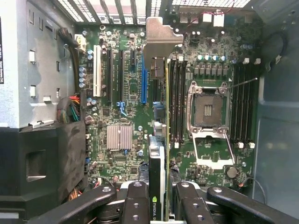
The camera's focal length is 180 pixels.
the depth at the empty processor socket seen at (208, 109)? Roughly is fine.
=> 33 cm.
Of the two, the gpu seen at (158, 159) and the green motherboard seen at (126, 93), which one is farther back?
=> The green motherboard.
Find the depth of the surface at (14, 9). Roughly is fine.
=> 18 cm.
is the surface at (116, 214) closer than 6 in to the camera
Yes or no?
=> Yes.
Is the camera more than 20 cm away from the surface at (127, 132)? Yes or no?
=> Yes.
